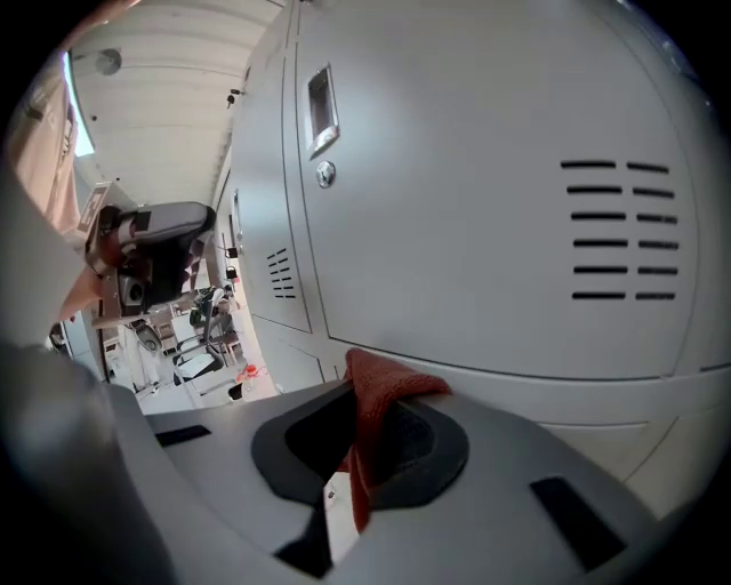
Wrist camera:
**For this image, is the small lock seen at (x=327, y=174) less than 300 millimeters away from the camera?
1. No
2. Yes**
2

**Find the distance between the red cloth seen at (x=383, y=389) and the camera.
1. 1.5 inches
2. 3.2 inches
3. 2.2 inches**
2

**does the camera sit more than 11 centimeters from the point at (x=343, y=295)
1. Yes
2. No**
1

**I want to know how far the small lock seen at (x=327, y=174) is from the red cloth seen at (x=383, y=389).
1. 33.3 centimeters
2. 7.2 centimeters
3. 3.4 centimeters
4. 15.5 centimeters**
4

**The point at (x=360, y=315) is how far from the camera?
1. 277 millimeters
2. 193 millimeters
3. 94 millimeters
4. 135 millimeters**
4

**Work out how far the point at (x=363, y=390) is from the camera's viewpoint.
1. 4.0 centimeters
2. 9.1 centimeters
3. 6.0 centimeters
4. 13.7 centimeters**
2

